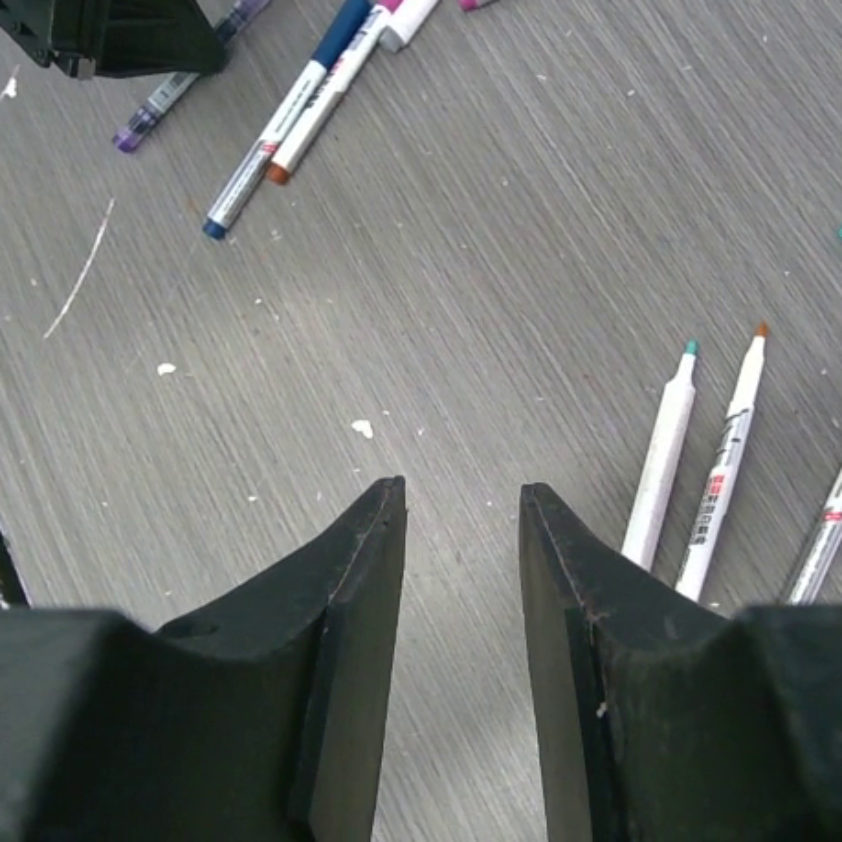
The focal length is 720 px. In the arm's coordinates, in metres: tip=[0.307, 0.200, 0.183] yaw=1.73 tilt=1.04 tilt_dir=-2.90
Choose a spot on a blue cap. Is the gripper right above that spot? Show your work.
Blue cap: pixel (356, 6)
Where the gripper would land: (517, 512)
Offset right in the picture ≈ -0.074 m
Offset up in the picture ≈ 0.244 m
Picture right, in the arm's axes = (cos(yaw), sin(yaw)) = (cos(1.73), sin(1.73)) = (-0.159, 0.987)
Picture up, in the arm's axes = (-sin(yaw), cos(yaw)) = (-0.987, -0.159)
Move = offset right × picture right + offset up × picture up = -0.074 × (-0.159, 0.987) + 0.244 × (-0.987, -0.159) = (-0.229, -0.112) m
Goal = tip + move = (0.307, 0.200) + (-0.229, -0.112) = (0.078, 0.088) m
Length of the move = √((-0.229)² + (-0.112)²) = 0.255 m
Lined up (within 0.02 m)? 0.255 ≥ 0.02, so no
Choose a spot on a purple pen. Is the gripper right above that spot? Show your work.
Purple pen: pixel (160, 99)
Where the gripper would land: (517, 512)
Offset right in the picture ≈ -0.183 m
Offset up in the picture ≈ 0.212 m
Picture right, in the arm's axes = (cos(yaw), sin(yaw)) = (cos(1.73), sin(1.73)) = (-0.159, 0.987)
Picture up, in the arm's axes = (-sin(yaw), cos(yaw)) = (-0.987, -0.159)
Move = offset right × picture right + offset up × picture up = -0.183 × (-0.159, 0.987) + 0.212 × (-0.987, -0.159) = (-0.180, -0.214) m
Goal = tip + move = (0.307, 0.200) + (-0.180, -0.214) = (0.127, -0.014) m
Length of the move = √((-0.180)² + (-0.214)²) = 0.280 m
Lined up (within 0.02 m)? 0.280 ≥ 0.02, so no
